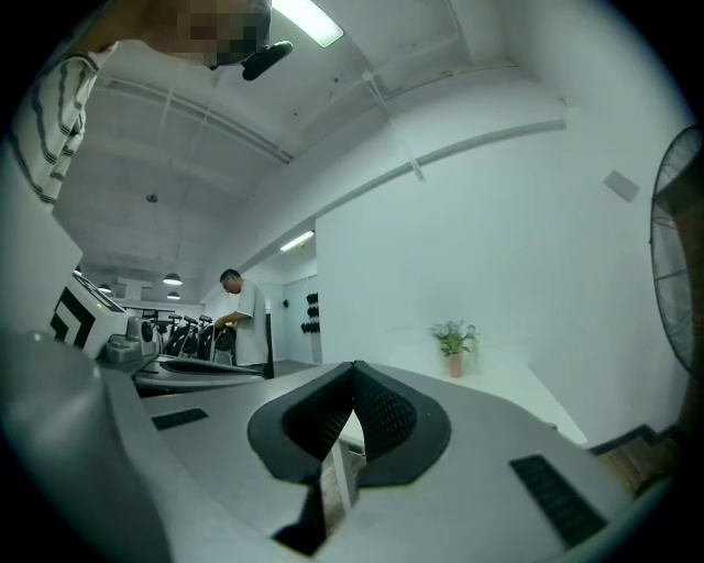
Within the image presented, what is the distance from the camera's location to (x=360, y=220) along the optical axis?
1282mm

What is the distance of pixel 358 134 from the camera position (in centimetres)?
138.1

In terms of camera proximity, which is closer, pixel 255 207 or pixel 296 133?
pixel 296 133

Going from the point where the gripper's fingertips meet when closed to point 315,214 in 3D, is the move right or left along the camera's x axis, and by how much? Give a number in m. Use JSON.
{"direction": "left", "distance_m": 0.368}

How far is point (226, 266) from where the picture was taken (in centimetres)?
333.8

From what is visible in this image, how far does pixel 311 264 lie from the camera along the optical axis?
14.384ft

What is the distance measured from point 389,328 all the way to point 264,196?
2871 mm

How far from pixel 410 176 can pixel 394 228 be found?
1.399 ft

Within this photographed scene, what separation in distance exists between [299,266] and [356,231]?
373.9 centimetres

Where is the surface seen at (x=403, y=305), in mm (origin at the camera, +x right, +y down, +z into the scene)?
(314, 147, 1002)

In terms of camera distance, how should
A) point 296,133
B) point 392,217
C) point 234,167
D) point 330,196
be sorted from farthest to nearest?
1. point 234,167
2. point 296,133
3. point 330,196
4. point 392,217

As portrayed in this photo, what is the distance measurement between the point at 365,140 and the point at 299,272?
153.72 inches

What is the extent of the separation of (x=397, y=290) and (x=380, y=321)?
23.7cm

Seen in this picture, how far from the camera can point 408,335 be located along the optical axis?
3.135 ft

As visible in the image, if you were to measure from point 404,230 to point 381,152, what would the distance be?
2.528 ft

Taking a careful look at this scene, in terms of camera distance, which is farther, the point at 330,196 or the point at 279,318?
the point at 279,318

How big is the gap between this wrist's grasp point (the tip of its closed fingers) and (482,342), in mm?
956

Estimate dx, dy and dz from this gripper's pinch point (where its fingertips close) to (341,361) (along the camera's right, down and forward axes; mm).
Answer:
(-79, 570, 1116)

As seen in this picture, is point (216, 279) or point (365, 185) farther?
point (216, 279)

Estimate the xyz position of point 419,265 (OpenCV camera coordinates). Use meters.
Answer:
(0.409, -0.097, 0.969)

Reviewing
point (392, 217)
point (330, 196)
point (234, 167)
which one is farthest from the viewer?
point (234, 167)

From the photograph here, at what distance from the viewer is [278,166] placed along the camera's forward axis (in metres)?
2.349

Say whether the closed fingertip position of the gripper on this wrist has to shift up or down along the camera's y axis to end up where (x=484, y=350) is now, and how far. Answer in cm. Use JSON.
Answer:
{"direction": "down", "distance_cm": 30.8}

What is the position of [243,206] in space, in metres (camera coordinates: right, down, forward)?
(-2.406, -1.668, 3.106)

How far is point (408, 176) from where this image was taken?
107.4 cm

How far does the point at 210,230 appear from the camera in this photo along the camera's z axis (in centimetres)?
352.7

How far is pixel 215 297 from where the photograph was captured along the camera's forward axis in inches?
179.35
